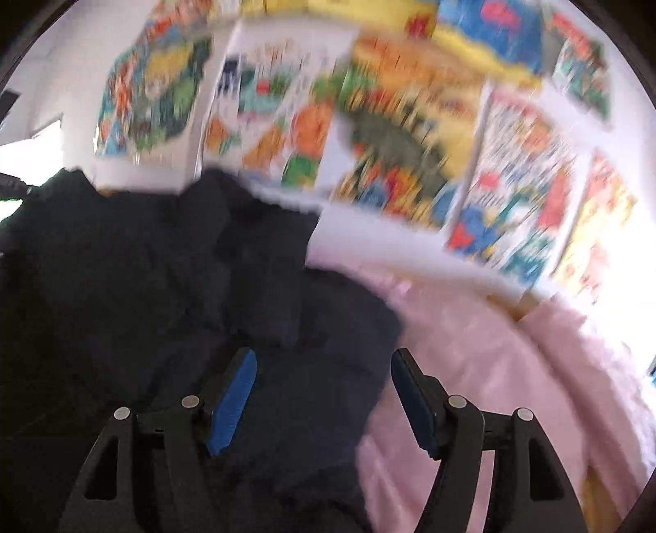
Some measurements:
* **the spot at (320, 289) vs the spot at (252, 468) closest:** the spot at (252, 468)
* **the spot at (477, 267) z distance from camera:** 45 centimetres
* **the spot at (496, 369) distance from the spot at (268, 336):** 25 centimetres
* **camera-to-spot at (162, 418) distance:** 6 centimetres
